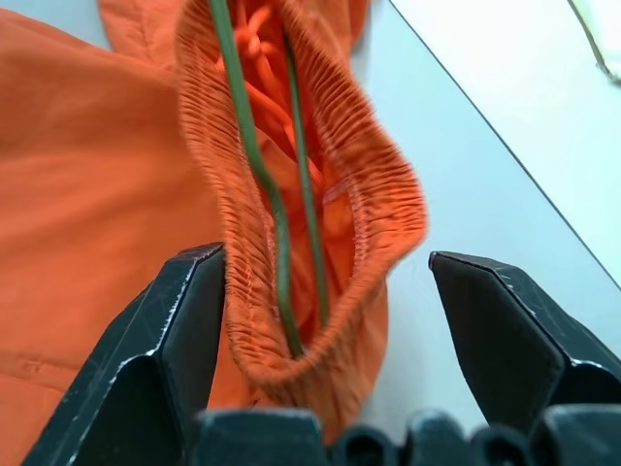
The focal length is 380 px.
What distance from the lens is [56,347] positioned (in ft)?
0.448

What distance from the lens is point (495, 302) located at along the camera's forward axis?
7.4 centimetres

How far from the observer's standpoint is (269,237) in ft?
0.356

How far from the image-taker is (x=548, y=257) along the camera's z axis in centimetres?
24.8

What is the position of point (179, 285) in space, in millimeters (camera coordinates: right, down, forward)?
(-24, 10, 72)

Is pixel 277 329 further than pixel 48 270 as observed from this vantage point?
No

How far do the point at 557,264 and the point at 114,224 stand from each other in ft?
0.860

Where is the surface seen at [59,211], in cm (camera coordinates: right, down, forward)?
(-11.0, -0.9, 17.0)

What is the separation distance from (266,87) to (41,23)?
0.523 feet

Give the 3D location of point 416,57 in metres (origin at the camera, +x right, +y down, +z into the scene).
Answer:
(0.090, -0.139, 0.308)

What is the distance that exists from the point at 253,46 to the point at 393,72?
0.191m

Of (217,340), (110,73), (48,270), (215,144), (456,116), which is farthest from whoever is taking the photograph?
(456,116)

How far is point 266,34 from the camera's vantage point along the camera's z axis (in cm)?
13.6

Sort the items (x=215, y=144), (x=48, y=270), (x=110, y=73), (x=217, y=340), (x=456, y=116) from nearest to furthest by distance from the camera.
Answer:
(x=217, y=340) < (x=215, y=144) < (x=48, y=270) < (x=110, y=73) < (x=456, y=116)

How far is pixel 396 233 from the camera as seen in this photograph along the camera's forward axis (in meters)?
0.119

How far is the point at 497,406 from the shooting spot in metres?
0.073

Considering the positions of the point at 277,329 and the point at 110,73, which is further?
the point at 110,73

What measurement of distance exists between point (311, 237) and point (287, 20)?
0.242 feet

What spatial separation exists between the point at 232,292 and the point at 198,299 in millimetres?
18

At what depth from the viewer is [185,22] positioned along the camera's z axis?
0.392ft

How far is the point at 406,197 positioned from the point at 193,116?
0.069 metres

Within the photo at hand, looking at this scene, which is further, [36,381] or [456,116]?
[456,116]

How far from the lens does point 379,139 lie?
4.63 inches
